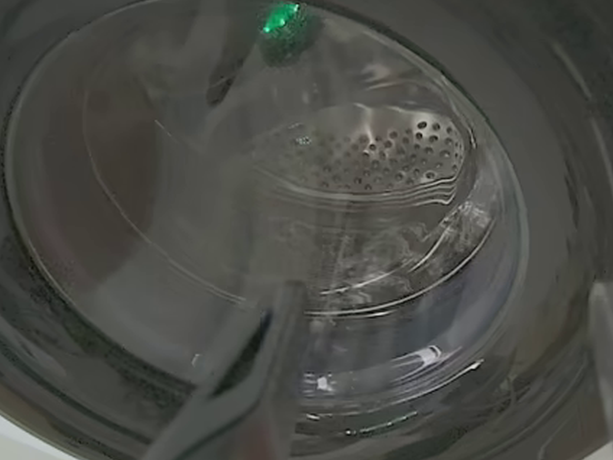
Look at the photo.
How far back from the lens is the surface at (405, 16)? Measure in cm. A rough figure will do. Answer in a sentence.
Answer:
Seen from the camera, the surface at (405, 16) lies at a depth of 32 centimeters.
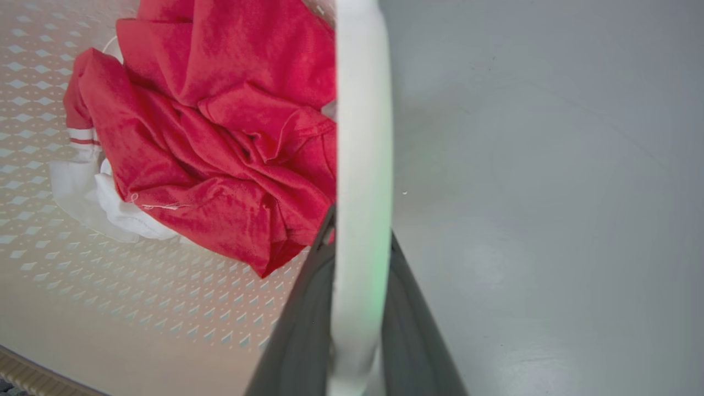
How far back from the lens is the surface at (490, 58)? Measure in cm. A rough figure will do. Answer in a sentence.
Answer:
Seen from the camera, the surface at (490, 58) lies at a depth of 20 centimeters.
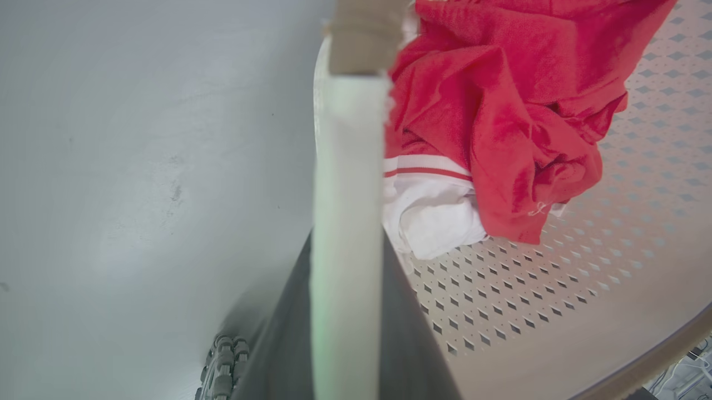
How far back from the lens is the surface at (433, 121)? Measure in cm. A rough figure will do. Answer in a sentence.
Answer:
Seen from the camera, the surface at (433, 121) lies at a depth of 19 centimeters.
